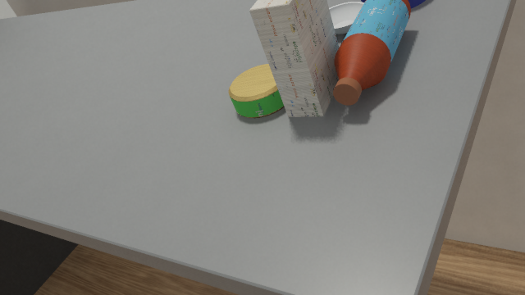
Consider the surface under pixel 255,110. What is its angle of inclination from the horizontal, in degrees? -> about 90°
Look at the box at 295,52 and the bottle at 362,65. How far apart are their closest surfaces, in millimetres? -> about 5 mm
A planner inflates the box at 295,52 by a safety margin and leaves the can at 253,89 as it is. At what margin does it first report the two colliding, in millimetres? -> about 7 mm
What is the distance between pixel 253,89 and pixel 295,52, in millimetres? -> about 102 mm
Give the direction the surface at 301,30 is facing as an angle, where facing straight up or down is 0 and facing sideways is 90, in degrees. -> about 89°
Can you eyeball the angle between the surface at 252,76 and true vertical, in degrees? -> about 90°
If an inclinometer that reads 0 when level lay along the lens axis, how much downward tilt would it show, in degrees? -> about 36°
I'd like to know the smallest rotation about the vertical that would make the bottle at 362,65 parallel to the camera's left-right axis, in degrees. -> about 65°
